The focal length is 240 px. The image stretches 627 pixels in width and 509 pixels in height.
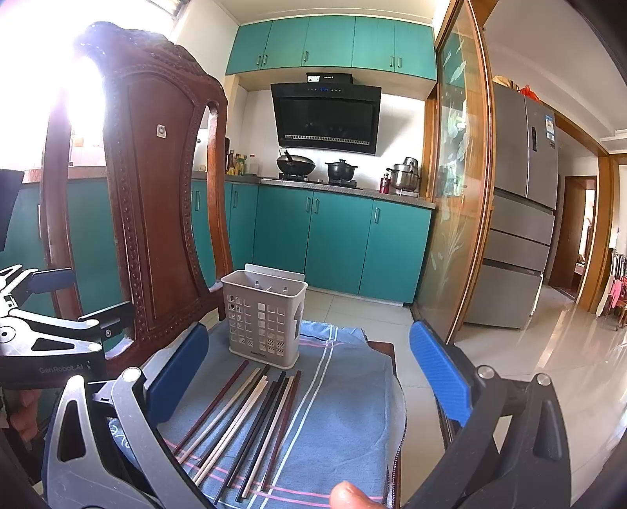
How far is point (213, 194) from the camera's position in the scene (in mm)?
488

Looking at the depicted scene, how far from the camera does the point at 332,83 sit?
156.8cm

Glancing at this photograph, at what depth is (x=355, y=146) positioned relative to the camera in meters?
1.933

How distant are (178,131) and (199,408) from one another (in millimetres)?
472

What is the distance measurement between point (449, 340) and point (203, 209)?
4.501ft

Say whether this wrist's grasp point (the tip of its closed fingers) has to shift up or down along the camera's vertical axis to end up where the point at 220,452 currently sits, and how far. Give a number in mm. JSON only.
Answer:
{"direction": "down", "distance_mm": 217}

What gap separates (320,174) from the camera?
2088 millimetres

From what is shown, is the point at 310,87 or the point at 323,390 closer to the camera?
the point at 323,390

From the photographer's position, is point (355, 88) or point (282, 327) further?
point (355, 88)

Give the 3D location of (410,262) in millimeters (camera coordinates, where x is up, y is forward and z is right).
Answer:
(-54, 1624, 716)

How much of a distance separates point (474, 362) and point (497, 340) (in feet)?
1.437

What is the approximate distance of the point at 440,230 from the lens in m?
1.374

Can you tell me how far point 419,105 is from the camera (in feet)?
5.899

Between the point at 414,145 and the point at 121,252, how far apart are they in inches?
89.61

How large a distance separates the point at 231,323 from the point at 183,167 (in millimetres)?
305

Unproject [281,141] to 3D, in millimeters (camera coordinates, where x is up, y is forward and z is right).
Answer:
(1041, 2053, -261)

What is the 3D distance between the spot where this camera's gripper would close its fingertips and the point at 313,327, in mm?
429

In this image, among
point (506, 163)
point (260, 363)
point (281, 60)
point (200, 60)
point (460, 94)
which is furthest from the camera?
point (281, 60)

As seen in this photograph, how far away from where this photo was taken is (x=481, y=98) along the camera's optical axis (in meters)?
0.715

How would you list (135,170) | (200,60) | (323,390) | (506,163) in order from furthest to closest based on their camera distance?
(200,60) > (506,163) > (323,390) > (135,170)

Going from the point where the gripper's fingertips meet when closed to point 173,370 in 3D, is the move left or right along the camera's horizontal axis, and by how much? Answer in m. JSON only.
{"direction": "left", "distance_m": 0.056}

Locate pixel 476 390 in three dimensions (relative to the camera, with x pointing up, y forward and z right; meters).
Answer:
(-0.047, 0.058, 0.057)

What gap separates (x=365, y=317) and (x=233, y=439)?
138.4cm

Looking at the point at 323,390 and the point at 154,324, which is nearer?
the point at 154,324

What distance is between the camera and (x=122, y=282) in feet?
0.896

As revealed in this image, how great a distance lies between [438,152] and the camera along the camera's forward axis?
5.050 ft

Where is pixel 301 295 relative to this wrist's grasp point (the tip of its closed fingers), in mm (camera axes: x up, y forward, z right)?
(-32, 267, -15)
